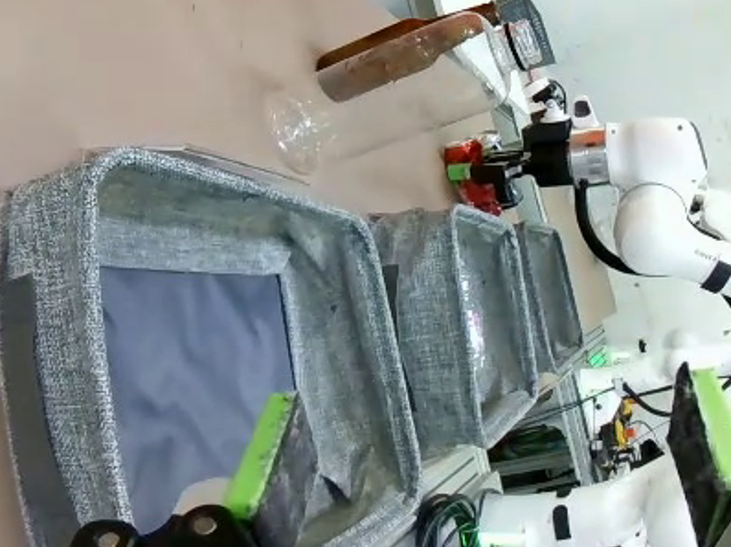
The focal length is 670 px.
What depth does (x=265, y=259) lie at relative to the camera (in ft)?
1.601

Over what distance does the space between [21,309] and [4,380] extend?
3.6cm

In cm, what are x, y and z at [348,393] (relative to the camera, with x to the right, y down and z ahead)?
(-1.3, 9.3, 50.9)

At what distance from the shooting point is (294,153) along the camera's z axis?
0.578 meters

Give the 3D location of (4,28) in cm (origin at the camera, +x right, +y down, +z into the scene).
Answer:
(-20.6, -13.5, 32.1)

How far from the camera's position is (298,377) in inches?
19.47

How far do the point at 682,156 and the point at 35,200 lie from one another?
0.739 meters

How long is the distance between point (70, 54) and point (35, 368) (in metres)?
0.204

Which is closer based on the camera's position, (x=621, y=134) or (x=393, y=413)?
(x=393, y=413)

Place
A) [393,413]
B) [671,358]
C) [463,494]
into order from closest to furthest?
[393,413] < [463,494] < [671,358]

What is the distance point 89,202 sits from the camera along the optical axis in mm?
253

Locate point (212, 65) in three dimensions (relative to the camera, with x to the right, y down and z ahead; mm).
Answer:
(-121, -162, 496)

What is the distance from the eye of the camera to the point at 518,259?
0.816 metres

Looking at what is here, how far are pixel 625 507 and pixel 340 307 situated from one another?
67.3 cm

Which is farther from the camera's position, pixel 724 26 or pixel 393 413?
pixel 724 26

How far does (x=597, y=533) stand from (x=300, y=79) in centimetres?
79.2

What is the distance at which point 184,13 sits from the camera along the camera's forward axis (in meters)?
0.476

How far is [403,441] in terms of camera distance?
0.485m

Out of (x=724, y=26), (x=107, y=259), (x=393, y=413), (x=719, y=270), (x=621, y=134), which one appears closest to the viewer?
(x=107, y=259)

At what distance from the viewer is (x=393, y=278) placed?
1.853 feet

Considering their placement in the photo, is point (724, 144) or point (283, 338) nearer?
point (283, 338)

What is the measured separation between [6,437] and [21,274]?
0.080 meters

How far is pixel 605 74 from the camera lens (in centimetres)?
322.0
